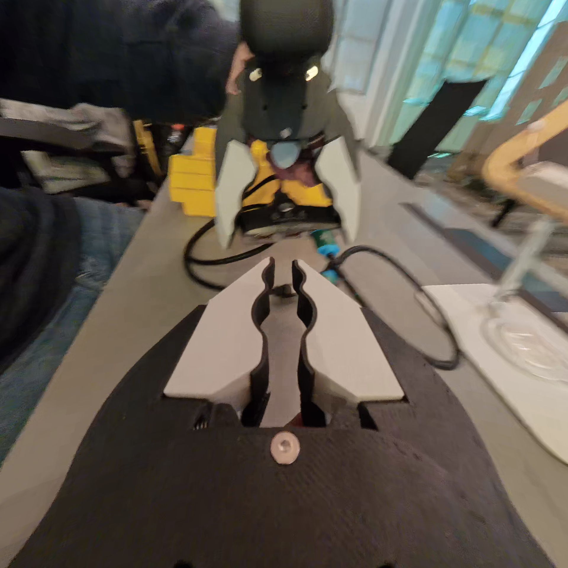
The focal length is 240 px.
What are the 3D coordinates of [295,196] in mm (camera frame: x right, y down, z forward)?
(20, -157, 426)

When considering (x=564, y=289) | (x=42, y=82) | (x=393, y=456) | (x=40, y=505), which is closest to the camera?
(x=393, y=456)

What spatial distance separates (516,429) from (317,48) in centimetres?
33.0

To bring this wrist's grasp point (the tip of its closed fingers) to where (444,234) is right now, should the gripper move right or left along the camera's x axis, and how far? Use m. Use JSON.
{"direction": "right", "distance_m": 0.341}

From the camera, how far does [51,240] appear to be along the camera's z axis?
0.277 m

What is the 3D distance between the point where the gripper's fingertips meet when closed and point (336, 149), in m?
0.115

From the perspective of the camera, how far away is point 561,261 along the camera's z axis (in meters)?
2.038

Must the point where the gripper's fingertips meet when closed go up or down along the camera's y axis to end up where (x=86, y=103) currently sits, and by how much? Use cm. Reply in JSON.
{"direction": "up", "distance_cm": 21.0}

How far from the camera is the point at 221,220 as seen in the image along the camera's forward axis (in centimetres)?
21.9

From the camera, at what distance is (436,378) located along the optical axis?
0.224ft

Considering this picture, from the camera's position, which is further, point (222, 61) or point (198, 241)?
point (198, 241)

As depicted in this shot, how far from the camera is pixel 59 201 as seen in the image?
347 mm

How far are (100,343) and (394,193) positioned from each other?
2.366ft

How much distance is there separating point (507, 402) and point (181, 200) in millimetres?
495

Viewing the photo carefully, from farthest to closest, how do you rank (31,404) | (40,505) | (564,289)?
(564,289) → (31,404) → (40,505)

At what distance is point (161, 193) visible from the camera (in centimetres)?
47.3

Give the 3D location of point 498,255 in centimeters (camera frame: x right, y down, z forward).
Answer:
(42.5, -5.7, 47.2)

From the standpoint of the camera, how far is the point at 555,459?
20.3cm

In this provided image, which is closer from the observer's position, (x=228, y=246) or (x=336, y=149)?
(x=336, y=149)

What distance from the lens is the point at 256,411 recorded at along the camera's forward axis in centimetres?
19.8

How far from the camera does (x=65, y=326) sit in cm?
25.8

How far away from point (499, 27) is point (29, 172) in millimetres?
6758

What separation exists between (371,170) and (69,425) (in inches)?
36.53

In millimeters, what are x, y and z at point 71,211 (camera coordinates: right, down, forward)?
(-307, -105, 344)

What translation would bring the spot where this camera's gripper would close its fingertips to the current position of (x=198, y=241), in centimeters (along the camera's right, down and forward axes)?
(-13.4, -5.2, 21.8)

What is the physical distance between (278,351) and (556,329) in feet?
1.260

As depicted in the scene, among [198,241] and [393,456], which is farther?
[198,241]
